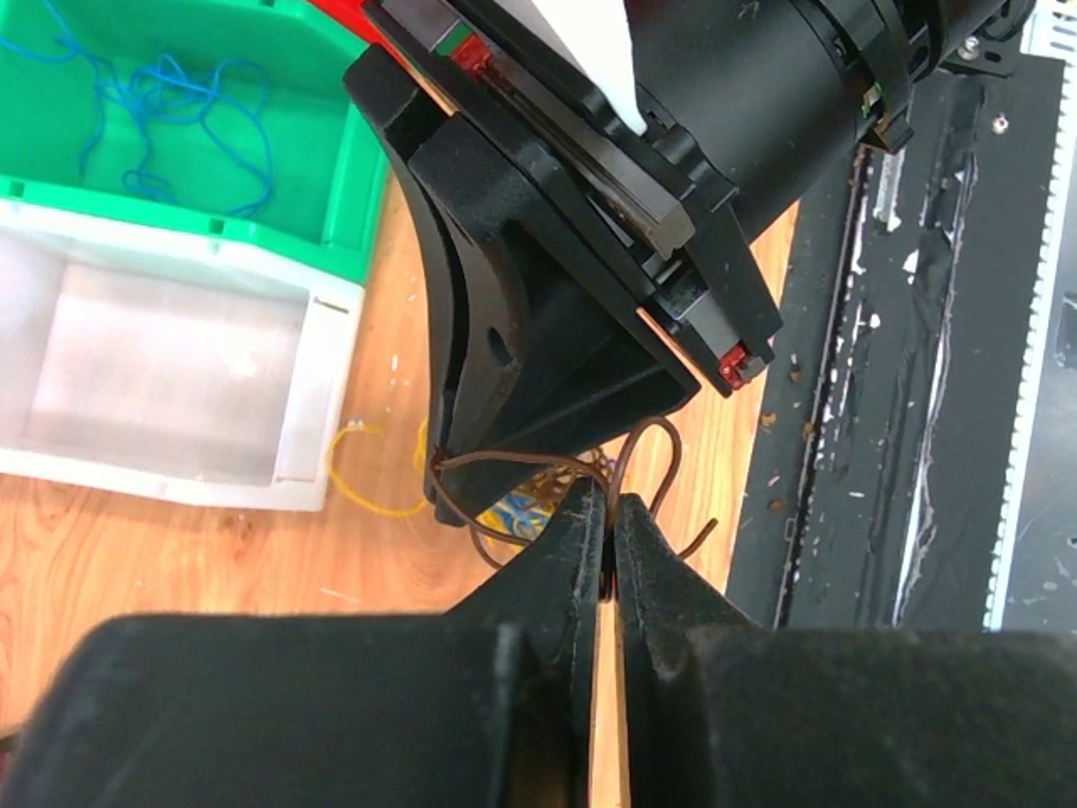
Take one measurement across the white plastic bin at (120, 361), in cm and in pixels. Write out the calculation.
Actual size ≈ 11.9 cm
Edges: (78, 484), (130, 225)
Size in pixels = √((130 - 78)² + (484 - 225)²) = 264 px
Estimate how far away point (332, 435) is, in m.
0.379
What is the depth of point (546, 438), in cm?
18.3
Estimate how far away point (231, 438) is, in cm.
39.9
